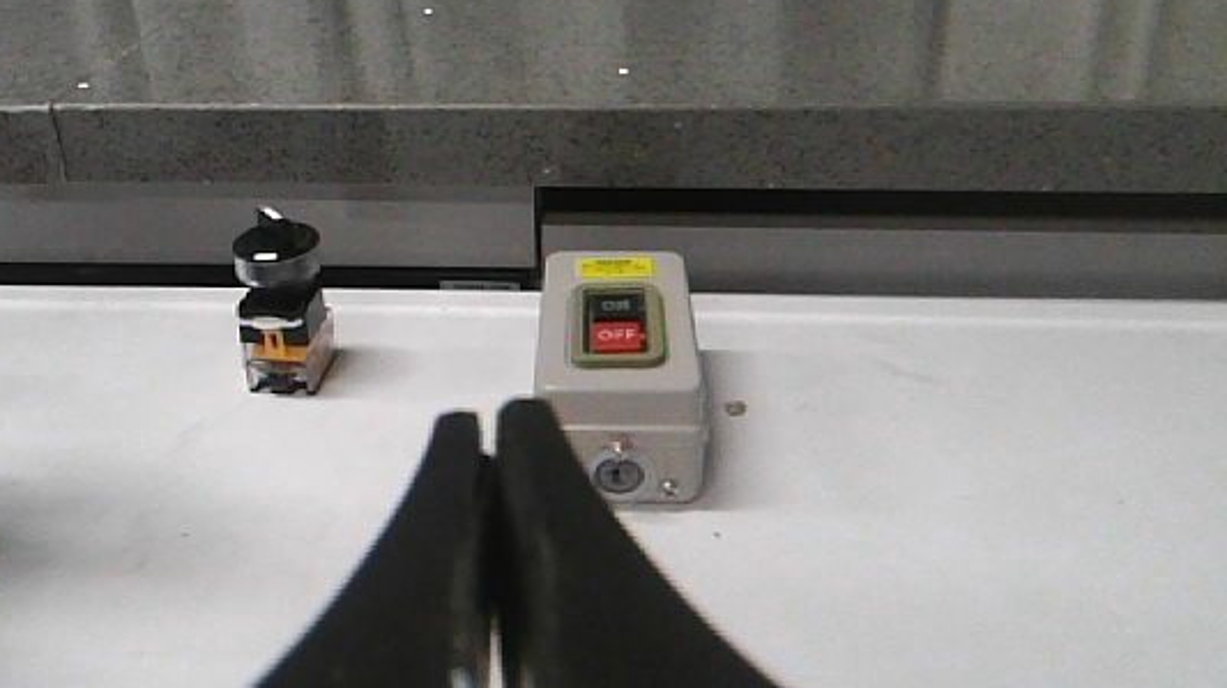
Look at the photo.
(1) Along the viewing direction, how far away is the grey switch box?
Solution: 385 mm.
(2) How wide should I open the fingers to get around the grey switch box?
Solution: 56 mm.
